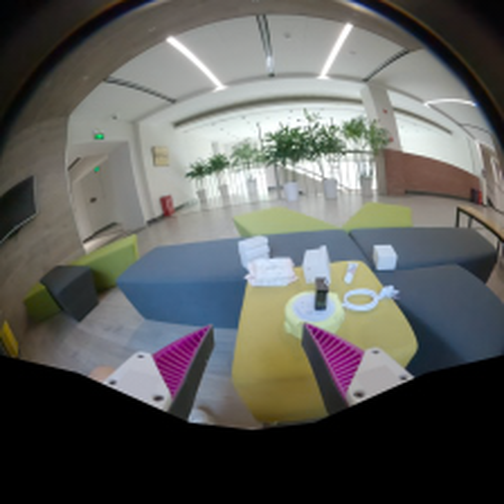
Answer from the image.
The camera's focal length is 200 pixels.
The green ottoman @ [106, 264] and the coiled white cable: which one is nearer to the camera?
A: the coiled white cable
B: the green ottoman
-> A
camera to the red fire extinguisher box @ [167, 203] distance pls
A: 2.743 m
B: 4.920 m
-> B
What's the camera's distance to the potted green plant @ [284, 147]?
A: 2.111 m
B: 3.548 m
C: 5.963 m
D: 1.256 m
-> B
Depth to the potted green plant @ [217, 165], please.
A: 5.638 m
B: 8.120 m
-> A
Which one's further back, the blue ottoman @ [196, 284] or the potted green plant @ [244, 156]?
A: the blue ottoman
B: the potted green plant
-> B
